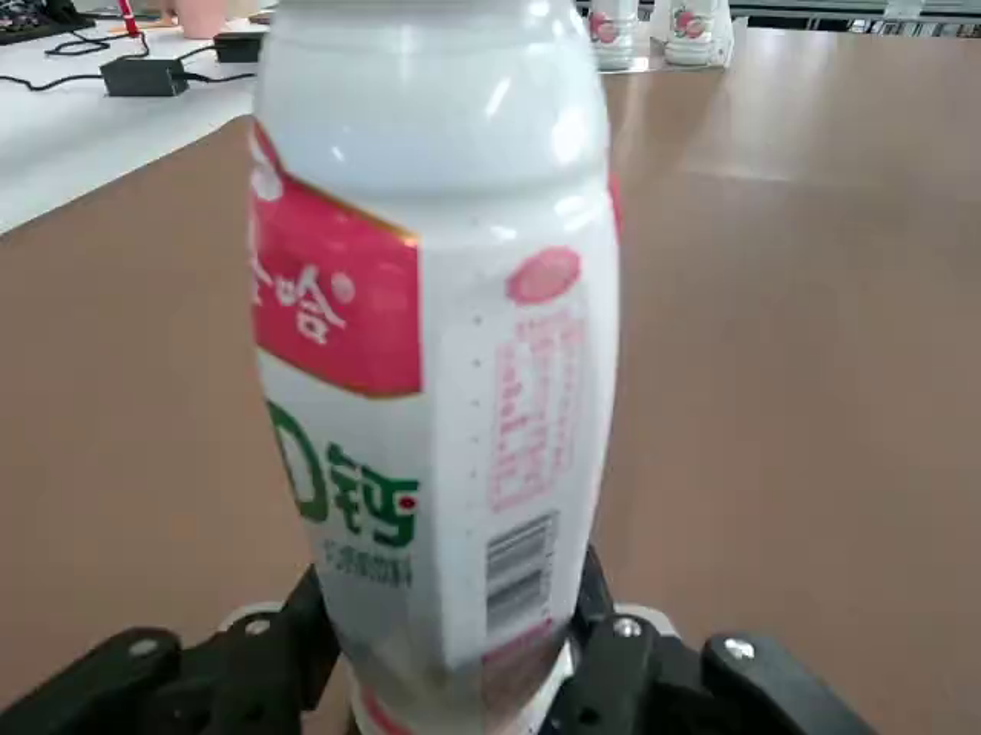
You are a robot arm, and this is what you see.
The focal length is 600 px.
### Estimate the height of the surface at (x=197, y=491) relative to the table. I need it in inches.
It's 0.0 in up.

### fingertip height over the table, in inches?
The drop is 1.8 in.

